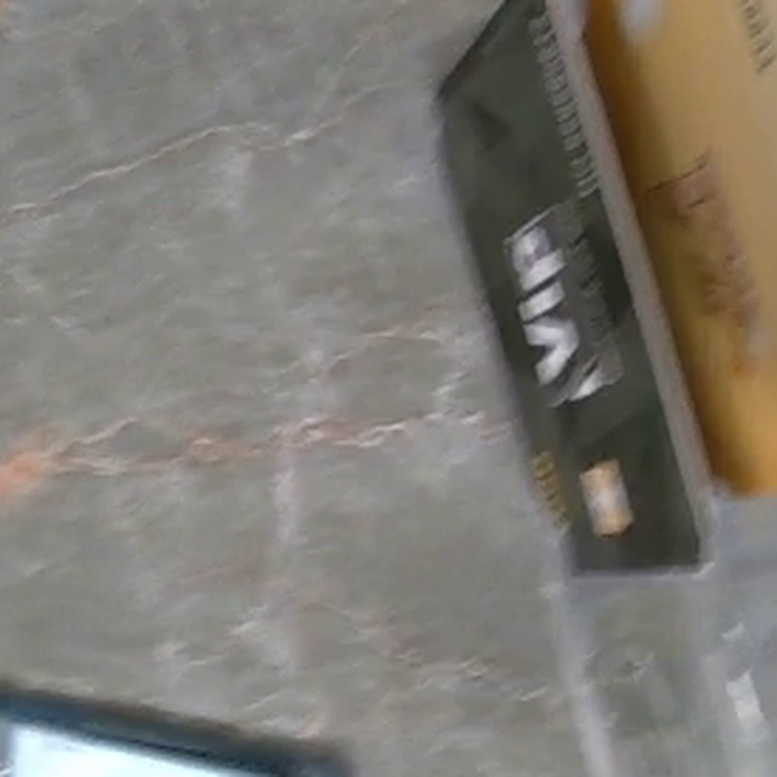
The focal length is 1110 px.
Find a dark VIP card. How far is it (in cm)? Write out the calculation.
Location: (529, 153)
Endpoints: (492, 21), (647, 570)
Size in the image = sqrt((647 - 492)^2 + (570 - 21)^2) = 570 px
Physical size ≈ 9.3 cm
Depth = focal length * physical size / size in the image = 1110 * 9.3 / 570 = 18.1 cm
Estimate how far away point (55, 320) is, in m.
0.238
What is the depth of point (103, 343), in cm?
23.6
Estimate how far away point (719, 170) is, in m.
0.157
